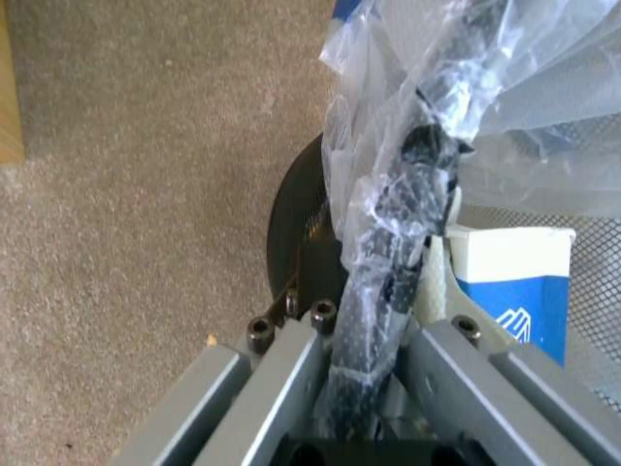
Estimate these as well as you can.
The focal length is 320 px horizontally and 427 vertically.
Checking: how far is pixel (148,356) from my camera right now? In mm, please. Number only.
296

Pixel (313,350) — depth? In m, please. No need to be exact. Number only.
0.09

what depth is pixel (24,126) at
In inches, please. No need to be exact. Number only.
11

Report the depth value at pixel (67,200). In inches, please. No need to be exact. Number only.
11

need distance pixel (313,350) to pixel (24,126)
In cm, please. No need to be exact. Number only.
33

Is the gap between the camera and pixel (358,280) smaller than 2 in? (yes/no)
No.

